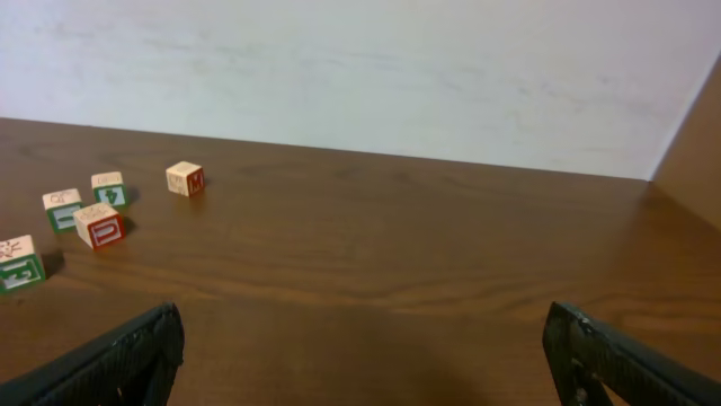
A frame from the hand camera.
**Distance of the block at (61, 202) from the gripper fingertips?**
Distance is 40.1 cm.

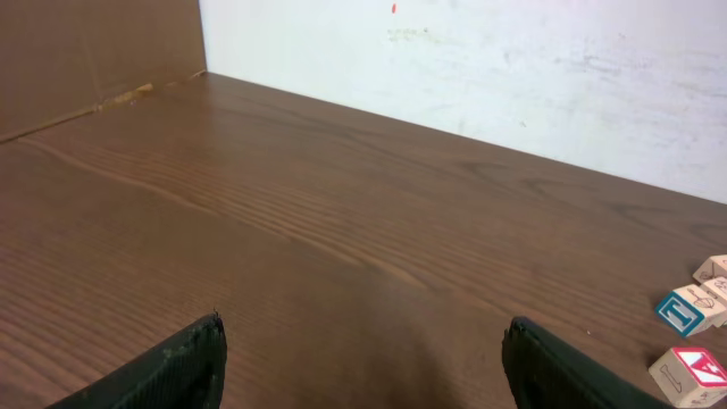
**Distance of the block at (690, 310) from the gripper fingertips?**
Distance is 35.4 cm.

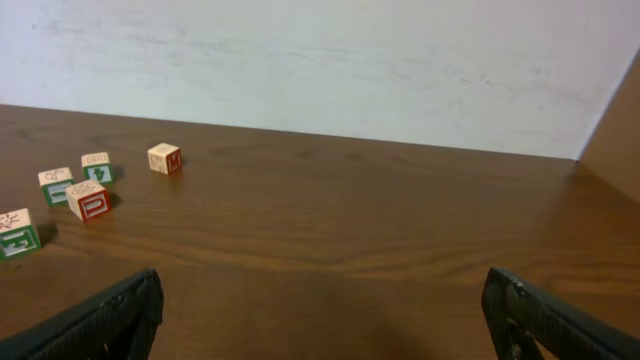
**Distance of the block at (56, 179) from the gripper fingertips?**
Distance is 40.0 cm.

